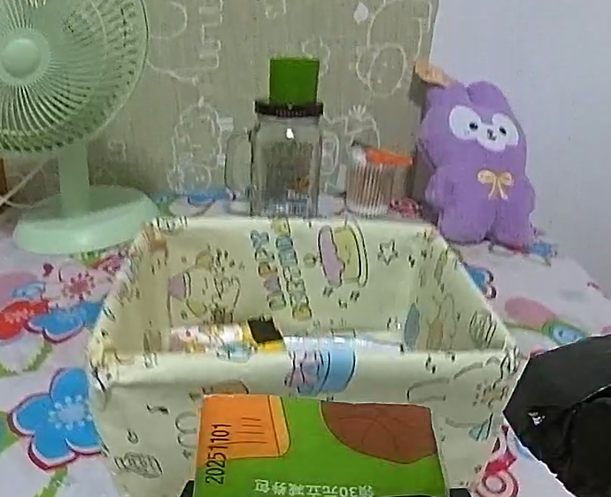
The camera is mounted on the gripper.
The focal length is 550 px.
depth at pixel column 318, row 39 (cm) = 65.4
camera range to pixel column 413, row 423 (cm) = 11.1
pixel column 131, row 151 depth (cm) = 68.7
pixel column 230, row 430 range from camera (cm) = 10.6
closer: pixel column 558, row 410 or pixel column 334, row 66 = pixel column 558, row 410
